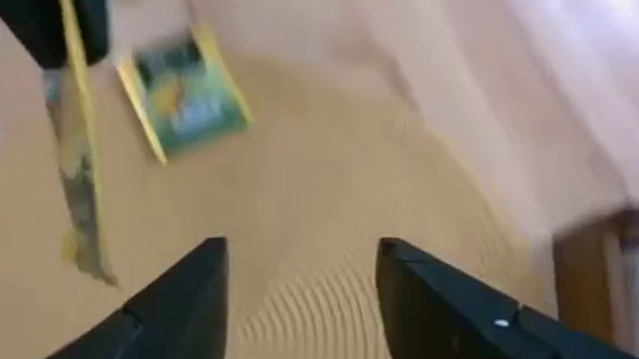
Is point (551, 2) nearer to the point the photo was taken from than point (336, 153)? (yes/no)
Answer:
no
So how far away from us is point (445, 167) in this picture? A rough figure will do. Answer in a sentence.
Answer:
Point (445, 167) sits about 34 centimetres away.
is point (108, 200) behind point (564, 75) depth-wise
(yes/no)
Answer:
no
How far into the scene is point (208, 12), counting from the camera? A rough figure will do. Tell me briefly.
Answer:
Roughly 37 centimetres from the viewpoint.
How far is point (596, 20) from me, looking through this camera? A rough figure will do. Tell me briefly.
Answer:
39 centimetres from the camera.
